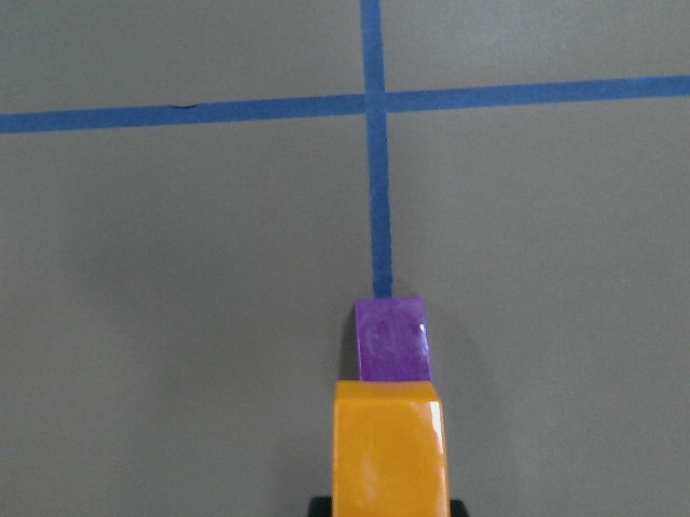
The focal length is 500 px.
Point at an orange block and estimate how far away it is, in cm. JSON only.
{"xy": [389, 444], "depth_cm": 14.3}
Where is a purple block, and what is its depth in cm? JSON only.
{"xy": [391, 323], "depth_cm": 21.8}
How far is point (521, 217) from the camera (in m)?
0.242
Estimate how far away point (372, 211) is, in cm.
24.5
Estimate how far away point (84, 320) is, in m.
0.251
